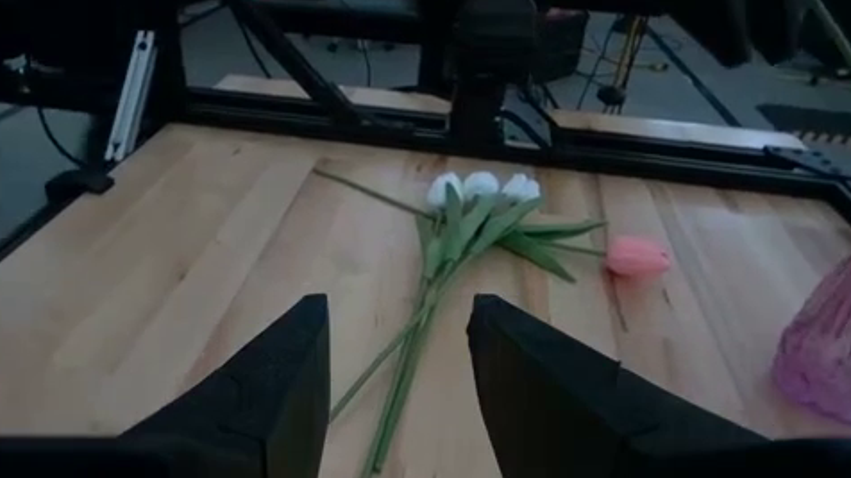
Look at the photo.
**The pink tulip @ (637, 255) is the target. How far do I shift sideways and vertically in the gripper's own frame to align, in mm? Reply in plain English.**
To line the gripper up with the pink tulip @ (637, 255) in its own frame, it should move 212 mm right and 130 mm down.

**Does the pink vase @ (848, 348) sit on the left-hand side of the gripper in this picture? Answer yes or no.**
no

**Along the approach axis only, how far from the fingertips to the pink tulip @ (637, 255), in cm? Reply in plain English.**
Along where the gripper points, the separation between its tips and the pink tulip @ (637, 255) is 31.8 cm.

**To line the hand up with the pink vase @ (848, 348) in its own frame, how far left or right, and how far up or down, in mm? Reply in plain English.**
To line the gripper up with the pink vase @ (848, 348) in its own frame, it should move 271 mm right and 128 mm down.

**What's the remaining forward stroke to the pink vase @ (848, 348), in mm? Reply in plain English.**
Along the gripper's pointing direction, the pink vase @ (848, 348) lies ahead of the fingertips by 185 mm.

